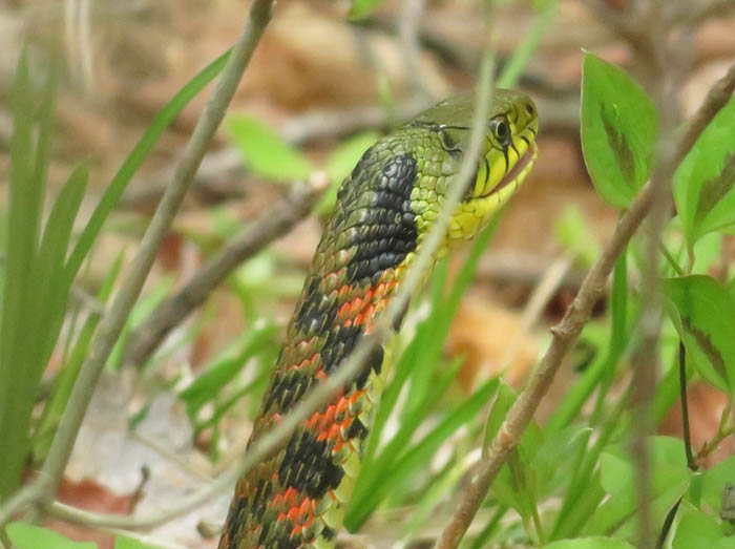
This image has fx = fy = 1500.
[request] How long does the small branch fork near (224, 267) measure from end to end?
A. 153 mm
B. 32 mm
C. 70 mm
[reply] C
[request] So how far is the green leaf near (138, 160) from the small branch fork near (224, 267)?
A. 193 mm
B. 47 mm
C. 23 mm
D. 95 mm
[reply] D
